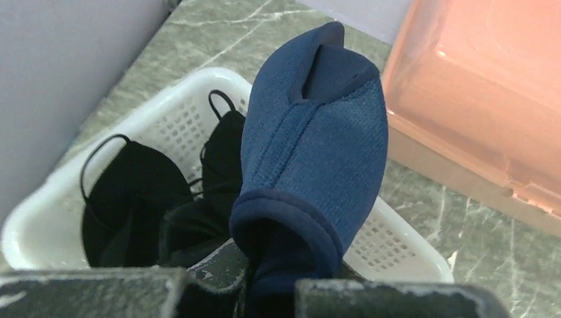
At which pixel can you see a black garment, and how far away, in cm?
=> (131,201), 33.9 cm
